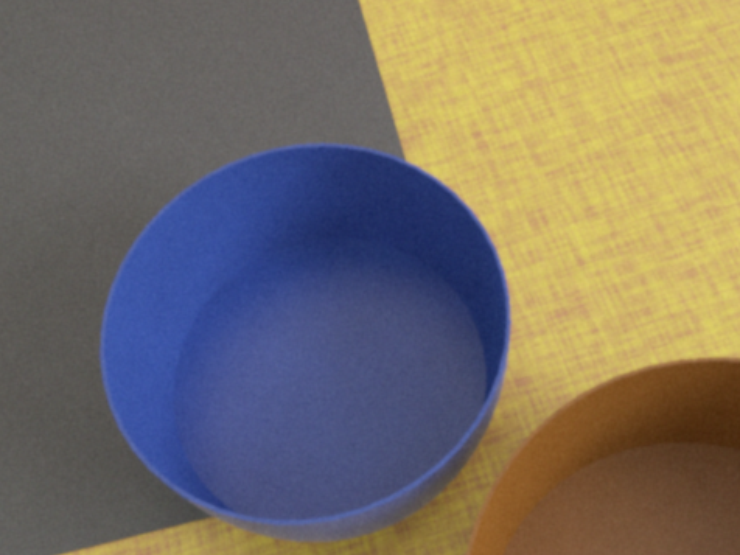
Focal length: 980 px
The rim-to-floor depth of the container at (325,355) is 46 millimetres.
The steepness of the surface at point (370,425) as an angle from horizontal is 0 deg.
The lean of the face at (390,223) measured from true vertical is 11 deg.
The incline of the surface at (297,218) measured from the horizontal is 78 deg.
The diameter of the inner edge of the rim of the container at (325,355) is 110 millimetres.
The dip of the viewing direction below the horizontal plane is 62 deg.
